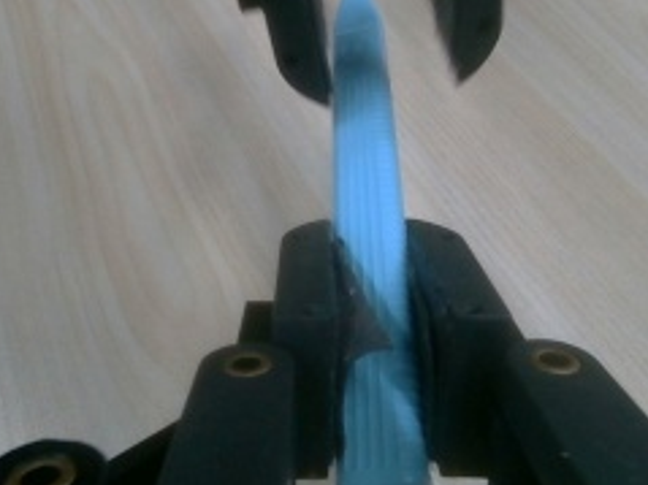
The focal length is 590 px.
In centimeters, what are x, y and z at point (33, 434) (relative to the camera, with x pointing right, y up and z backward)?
(-6.8, -4.5, -13.8)

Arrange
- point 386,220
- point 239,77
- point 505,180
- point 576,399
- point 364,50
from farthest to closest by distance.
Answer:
point 239,77 > point 505,180 > point 364,50 > point 386,220 > point 576,399

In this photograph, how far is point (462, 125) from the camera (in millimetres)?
182

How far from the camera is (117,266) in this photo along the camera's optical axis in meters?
0.161

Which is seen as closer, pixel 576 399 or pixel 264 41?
pixel 576 399

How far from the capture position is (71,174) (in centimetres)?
17.7

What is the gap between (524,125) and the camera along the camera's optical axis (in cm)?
18.1

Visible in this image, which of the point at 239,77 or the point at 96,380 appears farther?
the point at 239,77

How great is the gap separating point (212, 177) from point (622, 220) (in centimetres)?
11.6

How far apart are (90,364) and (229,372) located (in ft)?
0.311

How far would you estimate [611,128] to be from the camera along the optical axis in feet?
0.587

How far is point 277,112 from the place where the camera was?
0.615ft

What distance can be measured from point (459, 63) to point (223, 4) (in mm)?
135

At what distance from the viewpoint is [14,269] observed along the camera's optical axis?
16.1 cm

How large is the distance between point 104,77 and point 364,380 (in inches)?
6.48

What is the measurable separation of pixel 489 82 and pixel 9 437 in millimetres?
169

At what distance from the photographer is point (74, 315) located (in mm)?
154

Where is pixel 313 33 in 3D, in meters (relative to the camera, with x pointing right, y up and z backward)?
(-0.002, 0.037, -0.105)

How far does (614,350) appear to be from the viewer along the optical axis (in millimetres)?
143

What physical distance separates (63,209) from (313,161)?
75 millimetres

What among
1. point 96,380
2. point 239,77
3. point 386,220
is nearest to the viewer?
point 386,220

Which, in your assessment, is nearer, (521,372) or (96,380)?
(521,372)

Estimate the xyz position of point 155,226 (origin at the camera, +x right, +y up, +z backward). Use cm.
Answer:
(-4.8, 0.5, -16.7)
